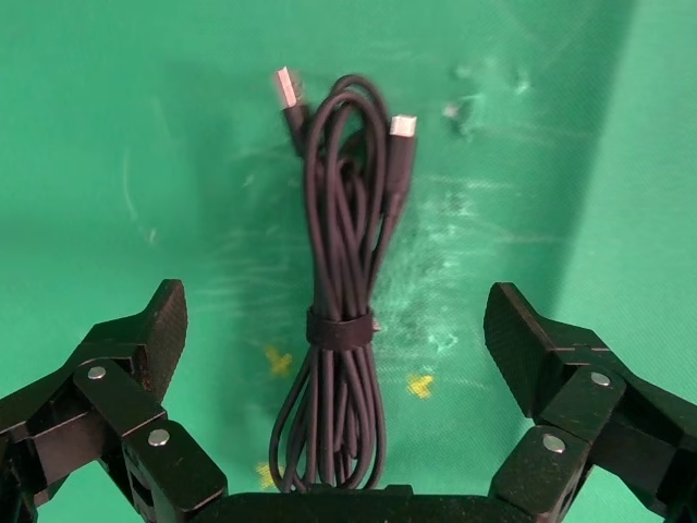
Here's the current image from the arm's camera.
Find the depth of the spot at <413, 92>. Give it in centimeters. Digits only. 22.7
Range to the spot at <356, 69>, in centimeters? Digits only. 22.5
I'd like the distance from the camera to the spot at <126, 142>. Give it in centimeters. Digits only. 23.2
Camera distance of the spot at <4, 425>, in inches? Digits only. 3.4
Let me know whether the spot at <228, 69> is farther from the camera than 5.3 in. yes
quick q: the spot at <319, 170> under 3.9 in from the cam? no
